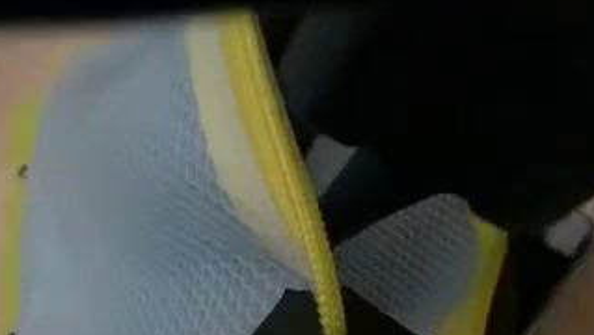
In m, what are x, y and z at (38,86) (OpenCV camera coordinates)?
(-0.180, -0.056, 0.414)

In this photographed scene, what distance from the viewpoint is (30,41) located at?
17.79 inches

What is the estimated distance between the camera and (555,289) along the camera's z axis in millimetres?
218

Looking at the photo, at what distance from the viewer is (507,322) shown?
0.698 feet

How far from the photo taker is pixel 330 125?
0.088 meters

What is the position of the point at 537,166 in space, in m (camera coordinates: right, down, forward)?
(0.033, 0.000, 0.086)

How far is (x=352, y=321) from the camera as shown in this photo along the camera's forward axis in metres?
0.088

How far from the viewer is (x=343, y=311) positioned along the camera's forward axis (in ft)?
0.294

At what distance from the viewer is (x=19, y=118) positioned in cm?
39.9

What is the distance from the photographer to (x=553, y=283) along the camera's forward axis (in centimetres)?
21.9

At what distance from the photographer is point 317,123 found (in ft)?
0.291
